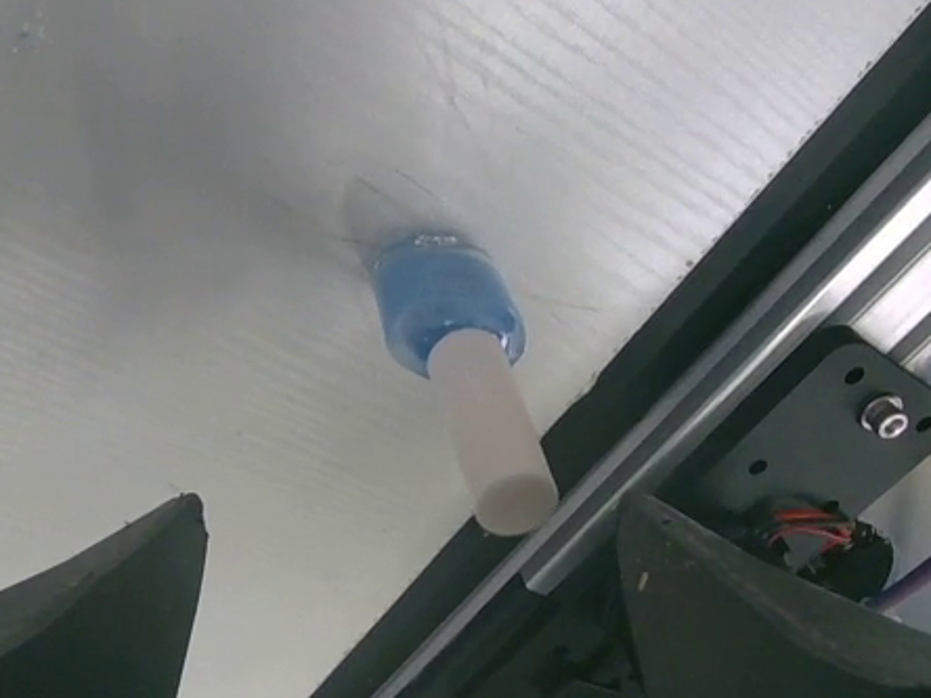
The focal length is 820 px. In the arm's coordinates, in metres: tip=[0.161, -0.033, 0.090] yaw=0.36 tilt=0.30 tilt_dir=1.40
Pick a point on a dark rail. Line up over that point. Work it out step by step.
Dark rail: at (749, 321)
Where the gripper would land: (365, 300)
Error right in the picture ≈ 0.114 m
Error up in the picture ≈ -0.020 m
Picture right, in the arm's axes = (cos(yaw), sin(yaw)) = (cos(0.36), sin(0.36)) = (0.936, 0.352)
Picture up, in the arm's axes = (-sin(yaw), cos(yaw)) = (-0.352, 0.936)
Move = error right × picture right + error up × picture up = 0.114 × (0.936, 0.352) + (-0.020) × (-0.352, 0.936) = (0.114, 0.021) m
Goal = tip + move = (0.161, -0.033) + (0.114, 0.021) = (0.275, -0.012) m
Distance to move = √(0.114² + 0.021²) = 0.116 m
Lined up already (within 0.02 m)? 0.116 ≥ 0.02, so no
